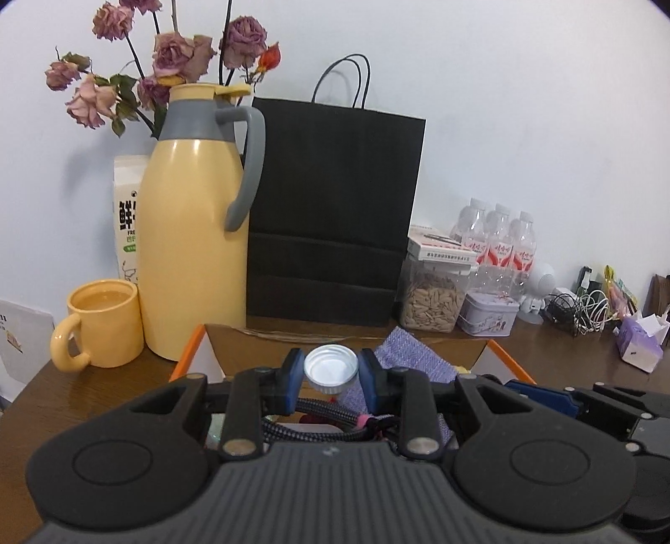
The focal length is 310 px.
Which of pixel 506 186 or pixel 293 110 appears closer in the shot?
pixel 293 110

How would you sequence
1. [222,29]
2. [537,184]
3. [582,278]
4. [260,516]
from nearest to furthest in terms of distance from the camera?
1. [260,516]
2. [222,29]
3. [537,184]
4. [582,278]

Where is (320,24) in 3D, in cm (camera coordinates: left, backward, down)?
(2.2, -42.2, -45.8)

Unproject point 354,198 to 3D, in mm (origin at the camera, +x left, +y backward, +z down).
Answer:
(-32, -437, -115)

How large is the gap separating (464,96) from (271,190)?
1.343 feet

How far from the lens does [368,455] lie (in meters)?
0.057

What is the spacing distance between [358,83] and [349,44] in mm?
80

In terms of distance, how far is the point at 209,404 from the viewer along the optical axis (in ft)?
0.299

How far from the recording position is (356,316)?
49.0 cm

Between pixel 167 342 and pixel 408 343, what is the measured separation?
0.872 feet

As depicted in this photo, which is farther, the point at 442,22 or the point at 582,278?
the point at 582,278

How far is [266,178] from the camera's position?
425 millimetres

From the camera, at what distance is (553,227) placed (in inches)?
23.15

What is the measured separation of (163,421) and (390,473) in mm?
54

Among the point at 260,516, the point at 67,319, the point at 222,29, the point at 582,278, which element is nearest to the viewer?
the point at 260,516

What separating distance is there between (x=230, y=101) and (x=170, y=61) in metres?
0.103

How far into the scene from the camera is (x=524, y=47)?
435 millimetres

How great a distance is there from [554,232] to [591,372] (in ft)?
1.117

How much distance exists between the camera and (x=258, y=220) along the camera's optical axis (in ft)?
1.452

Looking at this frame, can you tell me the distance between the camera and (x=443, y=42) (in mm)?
442

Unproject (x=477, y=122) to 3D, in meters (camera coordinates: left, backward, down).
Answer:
(-0.280, -0.504, -0.303)

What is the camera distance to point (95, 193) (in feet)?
1.619

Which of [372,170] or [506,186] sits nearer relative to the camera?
[372,170]
